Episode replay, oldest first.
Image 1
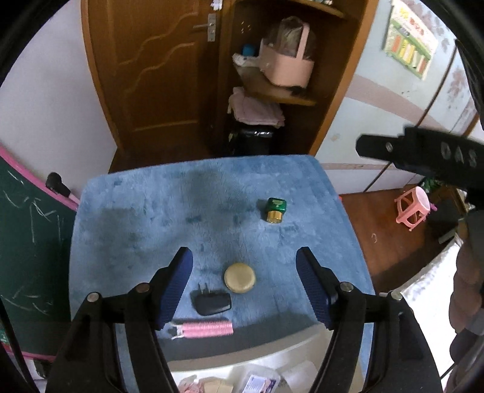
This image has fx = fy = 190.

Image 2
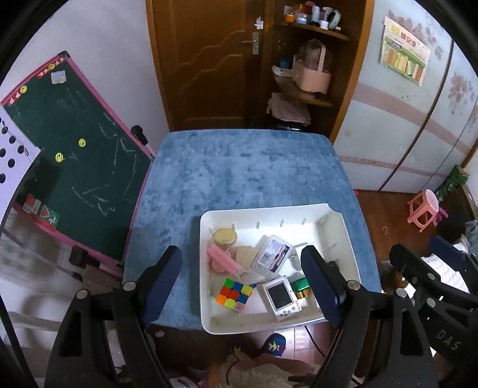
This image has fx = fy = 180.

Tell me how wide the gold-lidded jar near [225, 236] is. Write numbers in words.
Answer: six centimetres
